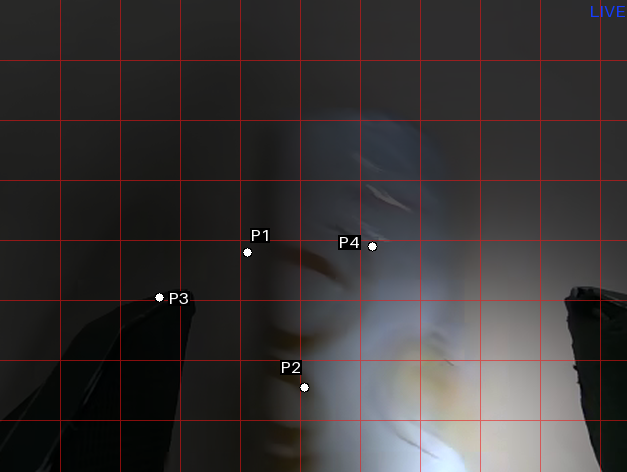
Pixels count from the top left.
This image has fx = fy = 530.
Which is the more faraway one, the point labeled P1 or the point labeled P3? point labeled P1
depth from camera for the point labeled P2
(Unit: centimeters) 12.9
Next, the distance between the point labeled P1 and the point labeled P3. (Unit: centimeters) 5.0
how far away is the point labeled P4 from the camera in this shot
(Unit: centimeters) 15.0
